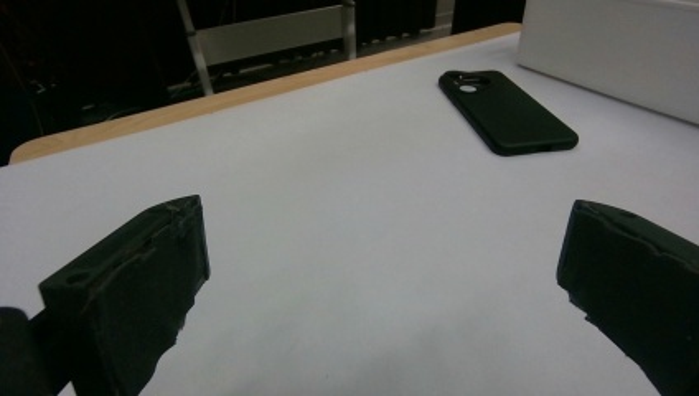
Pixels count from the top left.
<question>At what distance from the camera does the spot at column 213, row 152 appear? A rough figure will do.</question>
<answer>~324 millimeters.</answer>
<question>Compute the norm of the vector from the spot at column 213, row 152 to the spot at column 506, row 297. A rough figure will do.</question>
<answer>~264 millimeters.</answer>
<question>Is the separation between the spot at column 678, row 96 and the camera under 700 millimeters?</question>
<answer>Yes.</answer>
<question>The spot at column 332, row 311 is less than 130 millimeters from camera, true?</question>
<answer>No.</answer>
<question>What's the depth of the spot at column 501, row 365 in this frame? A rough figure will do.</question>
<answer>~172 millimeters.</answer>
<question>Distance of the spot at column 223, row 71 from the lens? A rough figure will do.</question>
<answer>~2057 millimeters.</answer>
